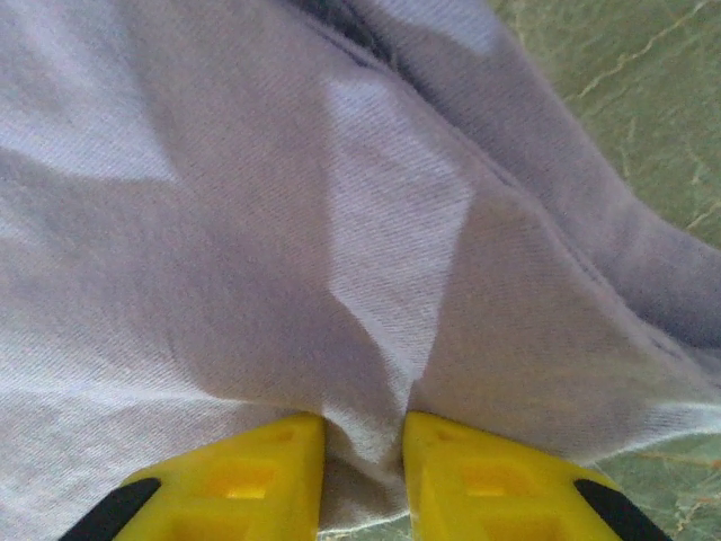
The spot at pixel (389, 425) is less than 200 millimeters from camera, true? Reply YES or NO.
YES

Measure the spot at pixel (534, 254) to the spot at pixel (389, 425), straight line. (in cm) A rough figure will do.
Approximately 4 centimeters

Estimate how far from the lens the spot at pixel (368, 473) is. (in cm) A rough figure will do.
Approximately 9 centimeters

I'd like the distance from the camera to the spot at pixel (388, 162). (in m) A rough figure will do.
Approximately 0.07 meters

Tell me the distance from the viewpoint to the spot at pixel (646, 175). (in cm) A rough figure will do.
Approximately 7 centimeters

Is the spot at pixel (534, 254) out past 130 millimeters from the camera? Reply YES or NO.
NO

